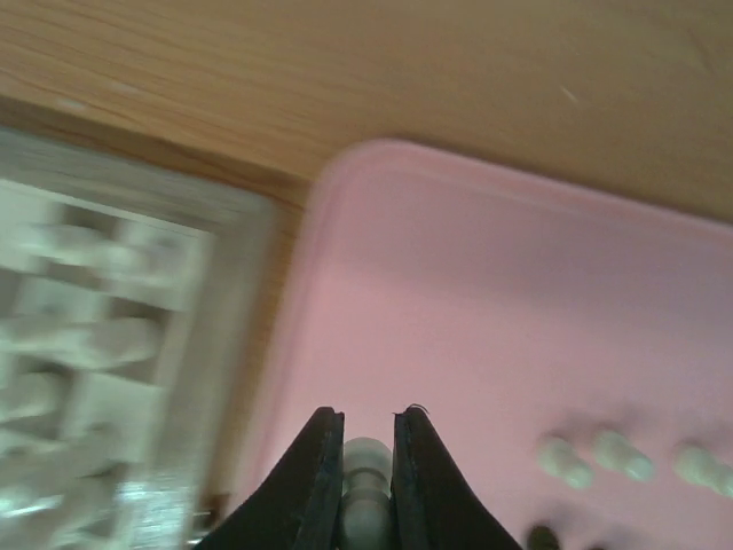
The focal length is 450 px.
Does point (324, 423) appear closer to the camera than point (170, 120) in this picture? Answer yes or no.
Yes

please estimate depth for point (49, 29)
Reply in plain English.
About 8.2 inches from the camera.

i need the depth for point (353, 250)
Reply in plain English.
The camera is 8.0 inches from point (353, 250).

distance from camera to point (449, 332)? Reply in plain English.
7.9 inches.

What's the range from the camera to point (605, 183)? Reply in plain English.
It's roughly 8.2 inches from the lens.

Estimate the distance from the camera to point (533, 59). Reply in plain English.
Point (533, 59) sits about 8.3 inches away.

